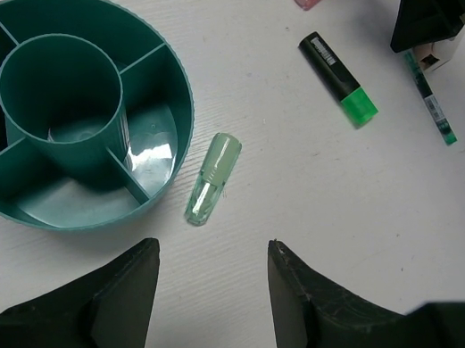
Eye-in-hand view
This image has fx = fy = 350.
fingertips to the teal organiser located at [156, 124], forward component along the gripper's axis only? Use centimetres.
Around 16.1 centimetres
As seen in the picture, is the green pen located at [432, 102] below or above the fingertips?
Above
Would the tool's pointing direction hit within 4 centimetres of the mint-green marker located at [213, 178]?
No
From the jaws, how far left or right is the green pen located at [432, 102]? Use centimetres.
23.6 centimetres to the right
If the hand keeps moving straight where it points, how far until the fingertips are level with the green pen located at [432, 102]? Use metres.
Around 0.256 metres
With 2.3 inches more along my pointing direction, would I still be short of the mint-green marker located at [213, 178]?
Yes
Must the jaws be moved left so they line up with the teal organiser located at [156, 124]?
Yes
